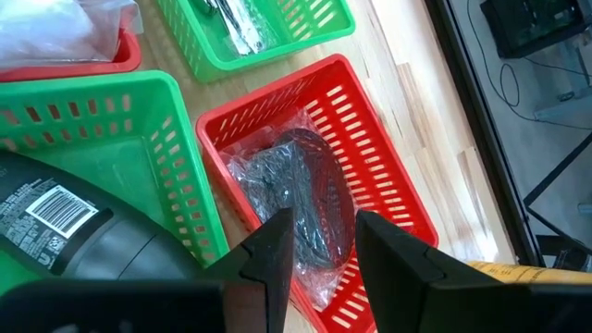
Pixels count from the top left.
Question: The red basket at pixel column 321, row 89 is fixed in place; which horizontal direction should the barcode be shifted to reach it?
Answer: right

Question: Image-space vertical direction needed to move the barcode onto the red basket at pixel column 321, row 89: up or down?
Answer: up

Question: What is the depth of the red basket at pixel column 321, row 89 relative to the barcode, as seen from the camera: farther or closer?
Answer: farther

